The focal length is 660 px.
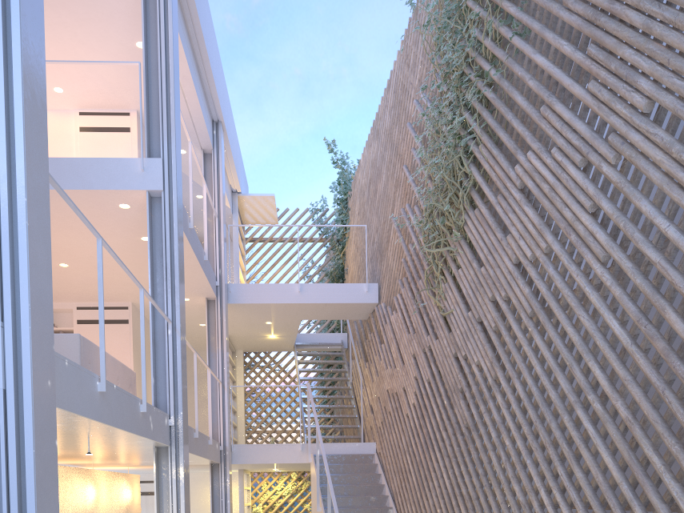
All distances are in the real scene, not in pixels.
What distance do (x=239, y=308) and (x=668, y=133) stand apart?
4295mm

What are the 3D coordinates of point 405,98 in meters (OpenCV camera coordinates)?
(0.45, -1.02, 5.37)

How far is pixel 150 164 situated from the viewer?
3859 millimetres

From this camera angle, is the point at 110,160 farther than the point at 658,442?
Yes

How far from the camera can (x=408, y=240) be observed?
5020 mm

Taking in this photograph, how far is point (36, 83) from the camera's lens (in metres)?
1.97

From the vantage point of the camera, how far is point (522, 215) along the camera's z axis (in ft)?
9.40

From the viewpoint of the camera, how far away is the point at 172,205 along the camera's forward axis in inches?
151

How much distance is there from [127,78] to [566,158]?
3.45 meters

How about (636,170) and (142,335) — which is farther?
(142,335)

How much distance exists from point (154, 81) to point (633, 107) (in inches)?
105

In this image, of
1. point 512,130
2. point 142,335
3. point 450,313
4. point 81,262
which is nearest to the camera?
point 142,335

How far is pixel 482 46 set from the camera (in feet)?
11.7

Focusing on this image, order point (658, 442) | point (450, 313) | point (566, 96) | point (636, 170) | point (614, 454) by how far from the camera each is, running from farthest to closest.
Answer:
point (450, 313), point (566, 96), point (636, 170), point (614, 454), point (658, 442)

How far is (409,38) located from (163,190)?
7.53ft

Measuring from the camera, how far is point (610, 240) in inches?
86.0

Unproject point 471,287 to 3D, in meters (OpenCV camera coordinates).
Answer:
(0.64, 0.15, 3.42)

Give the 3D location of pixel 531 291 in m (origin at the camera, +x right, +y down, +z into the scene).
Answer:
(0.75, 0.13, 2.73)

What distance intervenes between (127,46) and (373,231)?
237 cm

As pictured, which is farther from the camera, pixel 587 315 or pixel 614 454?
pixel 587 315

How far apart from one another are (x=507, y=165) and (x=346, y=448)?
3.00 m

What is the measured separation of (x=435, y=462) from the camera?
372cm

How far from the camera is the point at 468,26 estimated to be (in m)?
3.91
